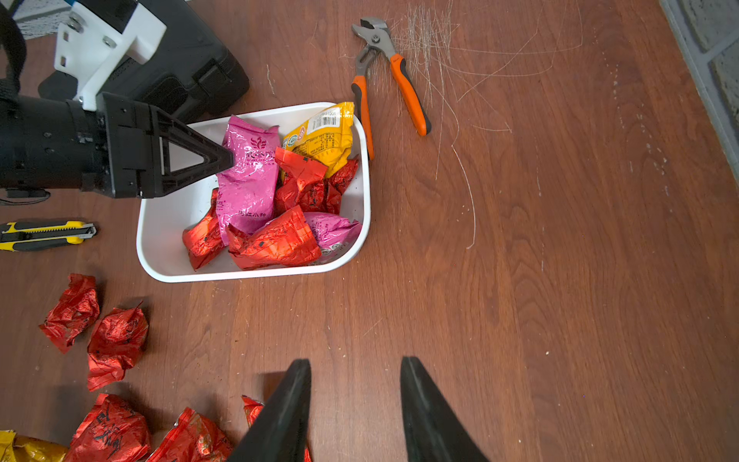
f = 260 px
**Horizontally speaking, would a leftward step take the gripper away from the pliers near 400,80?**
Yes.

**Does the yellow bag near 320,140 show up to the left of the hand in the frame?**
Yes.

